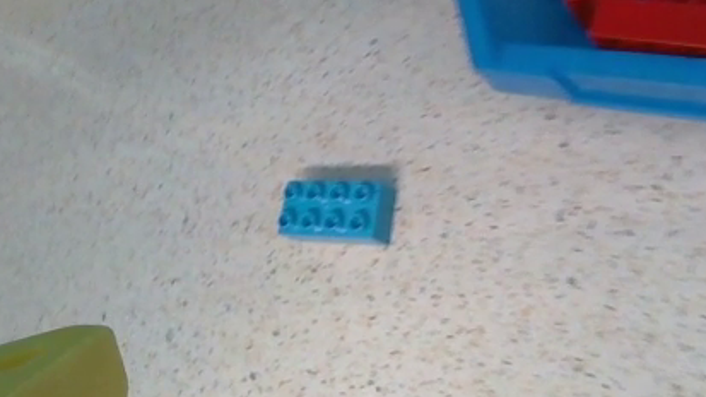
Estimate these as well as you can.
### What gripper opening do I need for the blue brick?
~31 mm

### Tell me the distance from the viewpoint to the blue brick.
~363 mm

